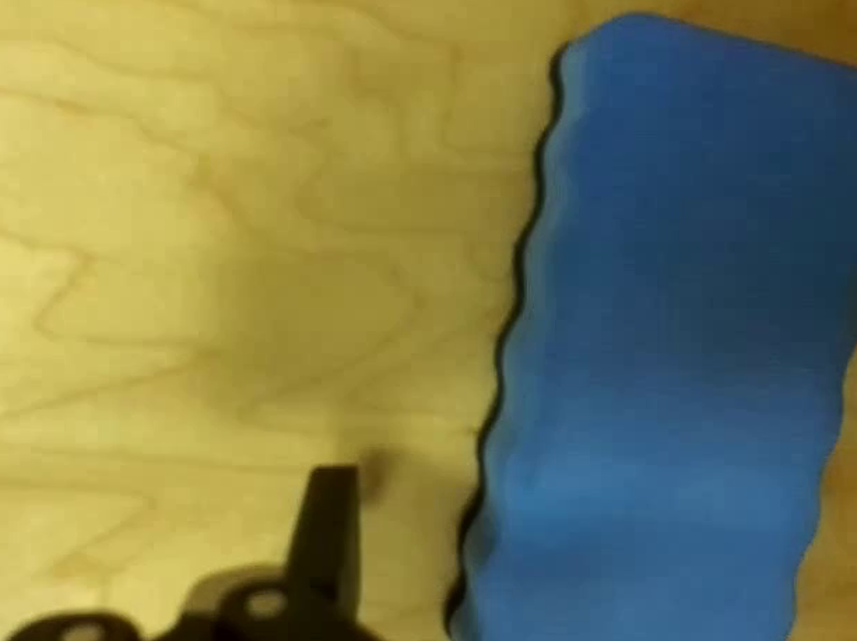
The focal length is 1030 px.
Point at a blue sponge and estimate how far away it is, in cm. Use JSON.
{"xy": [722, 140], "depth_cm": 15.1}
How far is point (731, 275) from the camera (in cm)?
15.5
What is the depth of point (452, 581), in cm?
18.0
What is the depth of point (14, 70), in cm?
15.3
